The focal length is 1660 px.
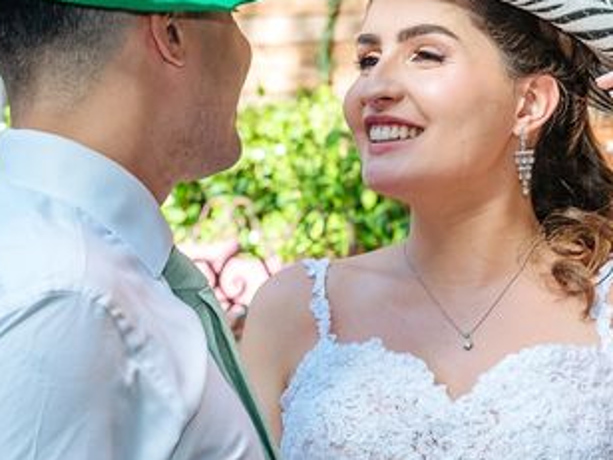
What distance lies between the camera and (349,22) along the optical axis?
350 inches

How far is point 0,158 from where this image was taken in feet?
4.93

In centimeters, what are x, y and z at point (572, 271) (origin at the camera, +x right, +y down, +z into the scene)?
(37, 6, 227)

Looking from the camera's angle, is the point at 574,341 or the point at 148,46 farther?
the point at 574,341

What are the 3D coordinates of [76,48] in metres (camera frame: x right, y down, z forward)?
(-0.20, -0.16, 1.48)

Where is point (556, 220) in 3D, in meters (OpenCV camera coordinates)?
(0.36, -0.01, 2.37)

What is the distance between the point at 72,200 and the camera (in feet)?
4.81

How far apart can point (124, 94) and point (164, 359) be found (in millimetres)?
258

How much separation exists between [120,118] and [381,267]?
971mm

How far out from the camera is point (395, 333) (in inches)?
90.8

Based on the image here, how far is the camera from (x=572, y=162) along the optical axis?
2.38 m

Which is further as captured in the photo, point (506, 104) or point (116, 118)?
point (506, 104)

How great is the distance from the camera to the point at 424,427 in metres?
2.17

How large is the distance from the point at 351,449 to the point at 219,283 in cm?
361

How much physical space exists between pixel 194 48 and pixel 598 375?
86 centimetres

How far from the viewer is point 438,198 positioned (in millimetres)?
2258

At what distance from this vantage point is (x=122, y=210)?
149cm

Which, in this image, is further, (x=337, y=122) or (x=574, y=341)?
(x=337, y=122)

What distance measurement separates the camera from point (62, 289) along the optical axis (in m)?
1.34

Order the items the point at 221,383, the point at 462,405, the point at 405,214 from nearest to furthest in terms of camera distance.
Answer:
the point at 221,383
the point at 462,405
the point at 405,214

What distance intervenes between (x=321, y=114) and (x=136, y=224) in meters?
5.58

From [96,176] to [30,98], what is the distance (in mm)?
99

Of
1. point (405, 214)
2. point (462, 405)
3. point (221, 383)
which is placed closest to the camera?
point (221, 383)
